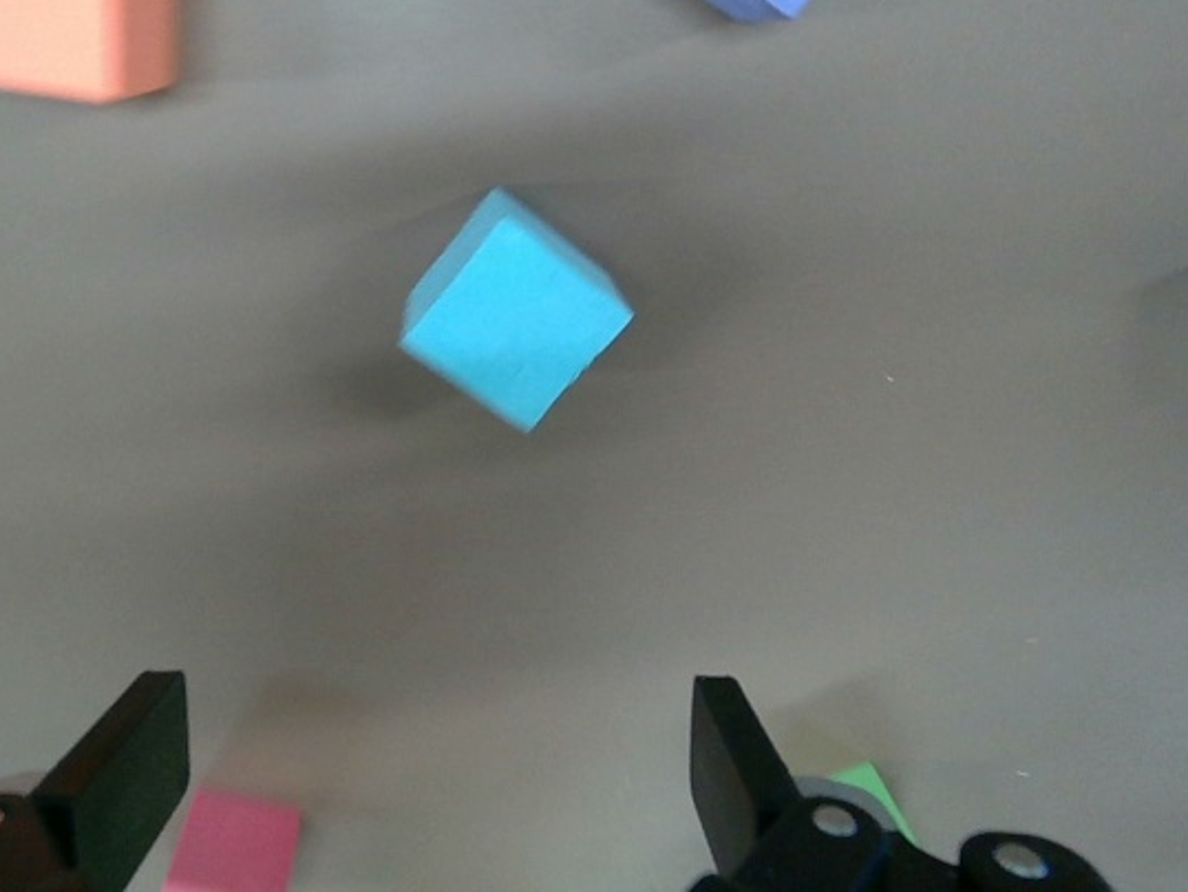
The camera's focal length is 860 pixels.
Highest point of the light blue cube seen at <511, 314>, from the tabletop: 6.1 cm
